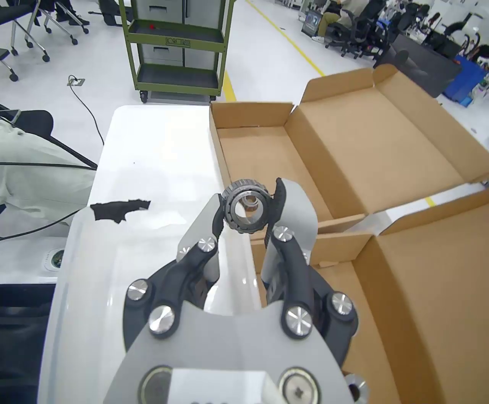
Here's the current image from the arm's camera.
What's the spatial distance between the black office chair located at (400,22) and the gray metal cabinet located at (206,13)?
3436 mm
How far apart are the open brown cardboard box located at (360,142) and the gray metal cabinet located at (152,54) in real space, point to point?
1710 mm
